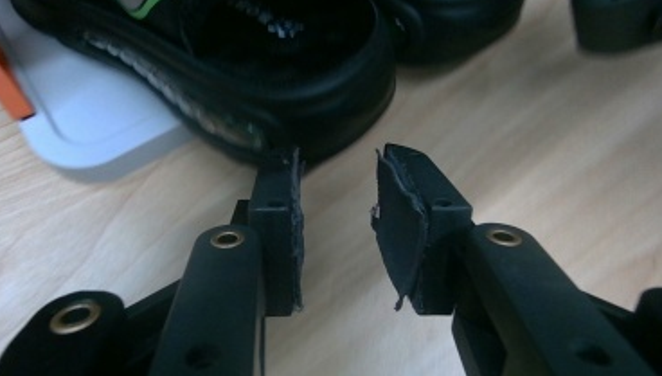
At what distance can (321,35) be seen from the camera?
121 mm

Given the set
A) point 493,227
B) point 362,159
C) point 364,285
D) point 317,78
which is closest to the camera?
point 493,227

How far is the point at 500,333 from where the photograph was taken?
0.063m

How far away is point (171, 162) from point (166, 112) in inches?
0.75

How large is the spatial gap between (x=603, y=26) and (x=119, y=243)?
17.3cm

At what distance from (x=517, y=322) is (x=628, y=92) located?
18.4cm

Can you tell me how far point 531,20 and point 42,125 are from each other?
22.3 cm

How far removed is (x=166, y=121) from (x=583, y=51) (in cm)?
14.8

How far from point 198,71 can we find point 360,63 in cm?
4.8

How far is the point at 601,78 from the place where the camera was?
190mm

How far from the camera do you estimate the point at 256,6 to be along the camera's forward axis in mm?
123

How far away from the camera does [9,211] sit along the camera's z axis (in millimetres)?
130

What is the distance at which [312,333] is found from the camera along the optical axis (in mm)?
127

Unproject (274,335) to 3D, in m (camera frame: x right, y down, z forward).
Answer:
(-0.018, 0.048, 0.125)

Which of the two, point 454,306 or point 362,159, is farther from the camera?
point 362,159

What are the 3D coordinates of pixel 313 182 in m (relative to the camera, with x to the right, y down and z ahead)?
(-0.007, -0.002, 0.149)

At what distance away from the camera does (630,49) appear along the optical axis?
0.130 metres

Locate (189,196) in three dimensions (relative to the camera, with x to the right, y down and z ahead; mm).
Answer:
(-52, 3, 141)

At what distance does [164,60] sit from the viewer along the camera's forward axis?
116 millimetres

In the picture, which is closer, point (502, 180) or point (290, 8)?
point (290, 8)

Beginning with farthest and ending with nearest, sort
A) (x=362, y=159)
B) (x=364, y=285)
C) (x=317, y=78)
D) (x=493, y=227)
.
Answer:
1. (x=362, y=159)
2. (x=364, y=285)
3. (x=317, y=78)
4. (x=493, y=227)

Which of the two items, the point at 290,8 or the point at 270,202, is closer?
the point at 270,202

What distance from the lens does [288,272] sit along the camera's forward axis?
8.2 centimetres
